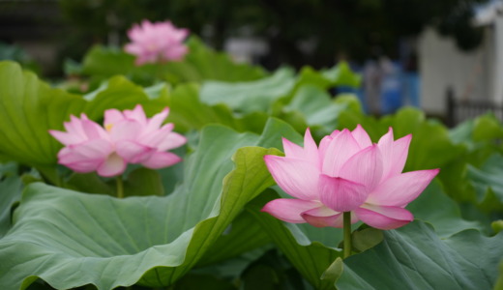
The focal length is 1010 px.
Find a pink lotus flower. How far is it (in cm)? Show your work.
Location: (345, 181)
Opposite edges: (276, 181), (438, 171)
Apparent size = sqrt((438 - 276)^2 + (181 - 171)^2) = 162 px
Physical size: about 20.1 cm
Depth = focal length * physical size / apparent size = 1010 * 20.1 / 162 = 125.3 cm
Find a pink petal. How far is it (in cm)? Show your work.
Location: (401, 188)
Opposite edges: (368, 202), (439, 170)
Apparent size = sqrt((439 - 368)^2 + (202 - 170)^2) = 78 px
Physical size: about 9.7 cm
Depth = focal length * physical size / apparent size = 1010 * 9.7 / 78 = 125.6 cm
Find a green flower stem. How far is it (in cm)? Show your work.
Location: (347, 234)
Opposite edges: (346, 212), (346, 257)
Apparent size = 257 - 212 = 45 px
Physical size: about 5.7 cm
Depth = focal length * physical size / apparent size = 1010 * 5.7 / 45 = 127.9 cm
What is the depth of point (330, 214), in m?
1.272
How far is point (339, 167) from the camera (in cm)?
124.5
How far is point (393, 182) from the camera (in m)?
1.252
